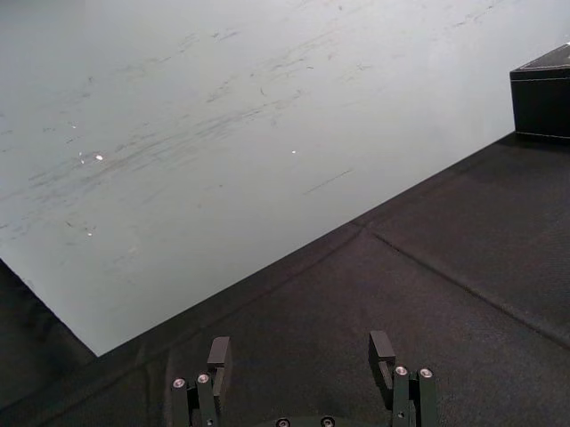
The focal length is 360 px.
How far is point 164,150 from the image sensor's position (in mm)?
616

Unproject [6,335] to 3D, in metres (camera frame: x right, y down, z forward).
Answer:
(-0.446, 0.194, 0.555)

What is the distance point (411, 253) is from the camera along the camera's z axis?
43.6cm

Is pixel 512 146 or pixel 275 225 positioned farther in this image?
pixel 275 225

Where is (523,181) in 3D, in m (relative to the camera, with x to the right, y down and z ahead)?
(0.314, -0.044, 0.468)

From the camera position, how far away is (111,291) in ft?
2.179

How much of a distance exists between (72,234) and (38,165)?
13.0 cm

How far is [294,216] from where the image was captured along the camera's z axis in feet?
2.262

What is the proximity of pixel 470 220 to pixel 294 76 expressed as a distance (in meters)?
0.378

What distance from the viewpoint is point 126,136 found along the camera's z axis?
60.2cm

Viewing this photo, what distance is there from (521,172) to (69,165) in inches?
27.92

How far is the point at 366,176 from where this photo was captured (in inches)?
27.57

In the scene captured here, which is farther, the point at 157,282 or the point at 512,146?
the point at 157,282

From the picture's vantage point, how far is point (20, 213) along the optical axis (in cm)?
60.6

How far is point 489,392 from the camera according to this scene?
0.247 meters

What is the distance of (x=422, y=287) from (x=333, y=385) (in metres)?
0.141

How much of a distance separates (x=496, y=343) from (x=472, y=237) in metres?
0.161

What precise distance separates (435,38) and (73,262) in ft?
2.597

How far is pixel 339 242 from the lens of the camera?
531mm

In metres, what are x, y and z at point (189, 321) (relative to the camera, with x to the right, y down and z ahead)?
(-0.144, 0.158, 0.515)
